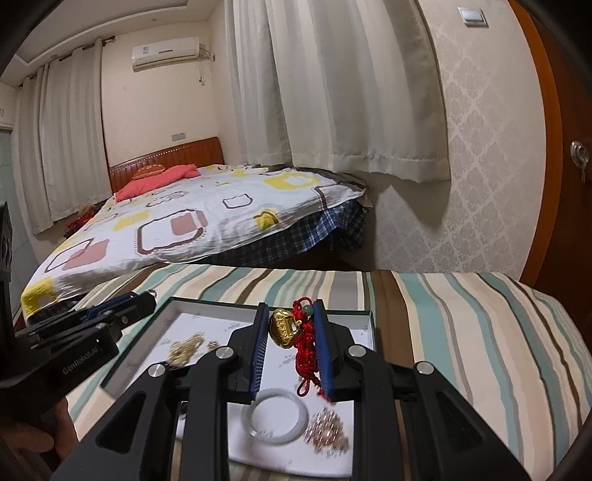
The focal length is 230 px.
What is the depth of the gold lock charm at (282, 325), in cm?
12.1
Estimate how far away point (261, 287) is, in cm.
40.3
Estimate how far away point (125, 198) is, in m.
1.66
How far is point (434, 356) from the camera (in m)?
0.23
